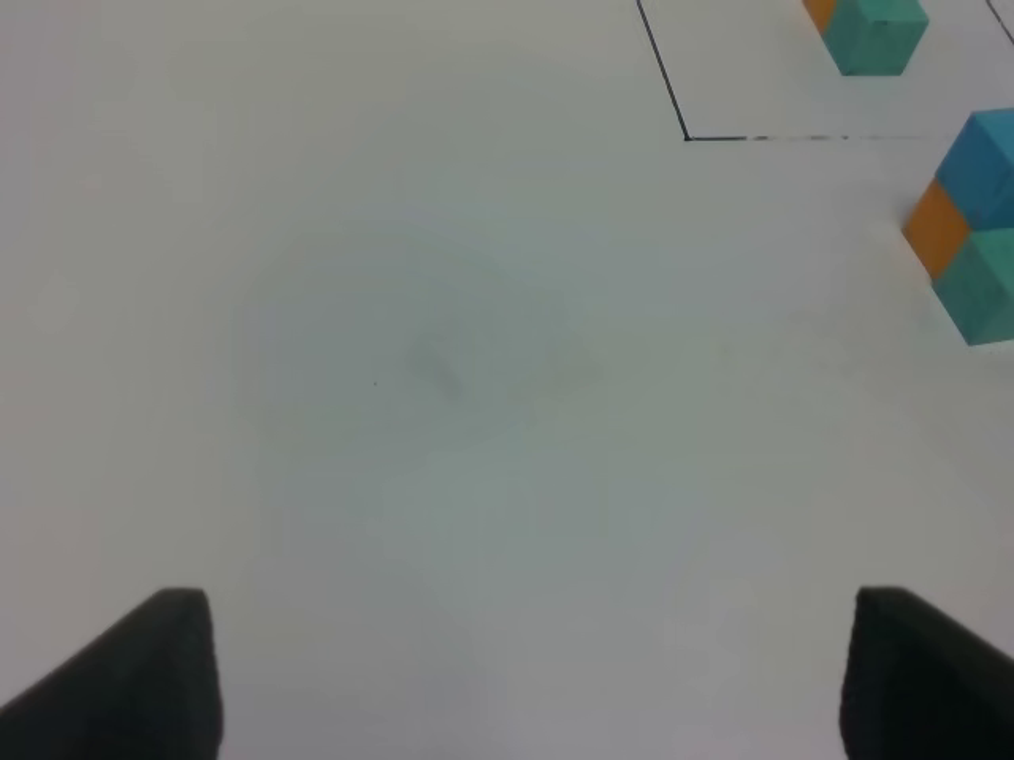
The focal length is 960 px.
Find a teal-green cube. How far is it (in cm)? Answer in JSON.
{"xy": [872, 35], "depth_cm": 55.1}
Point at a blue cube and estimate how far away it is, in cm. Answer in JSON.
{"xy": [976, 170], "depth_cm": 45.0}
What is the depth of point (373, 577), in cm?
36.7
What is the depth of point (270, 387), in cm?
40.8
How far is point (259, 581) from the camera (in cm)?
36.0
